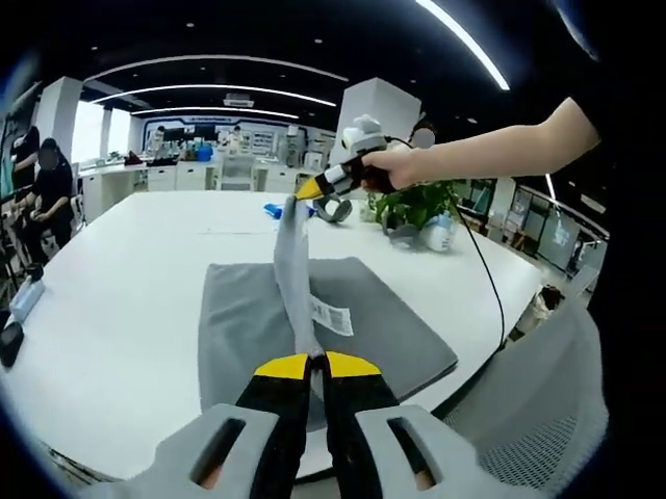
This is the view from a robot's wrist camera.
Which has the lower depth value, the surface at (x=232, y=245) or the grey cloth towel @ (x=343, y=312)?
grey cloth towel @ (x=343, y=312)
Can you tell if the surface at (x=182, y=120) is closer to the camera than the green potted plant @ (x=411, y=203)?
Nope.
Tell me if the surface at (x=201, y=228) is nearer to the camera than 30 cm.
Nope.
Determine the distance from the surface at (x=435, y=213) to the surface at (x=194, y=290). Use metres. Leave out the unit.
0.783
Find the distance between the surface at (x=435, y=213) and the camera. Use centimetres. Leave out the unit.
73.4
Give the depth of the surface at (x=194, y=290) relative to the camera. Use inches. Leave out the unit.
12.7
